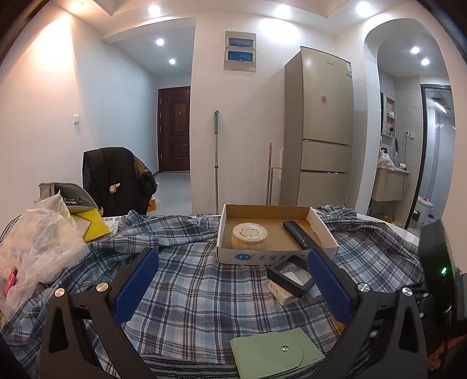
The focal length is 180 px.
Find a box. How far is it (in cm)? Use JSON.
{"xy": [321, 230], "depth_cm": 38.3}
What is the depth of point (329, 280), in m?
0.077
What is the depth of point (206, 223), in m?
0.452
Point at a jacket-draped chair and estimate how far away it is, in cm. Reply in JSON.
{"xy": [116, 174], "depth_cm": 121.4}
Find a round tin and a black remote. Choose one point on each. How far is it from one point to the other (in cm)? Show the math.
Round tin: at (250, 233), depth ≈ 33.7 cm
Black remote: at (297, 233), depth ≈ 39.6 cm
Offset across the image ≈ 11.7 cm
Depth offset = 39.6 − 33.7 = 5.9 cm
Total distance = √(offset across the image² + depth offset²) = √(11.7² + 5.9²) = 13.1 cm
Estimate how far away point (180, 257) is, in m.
0.335
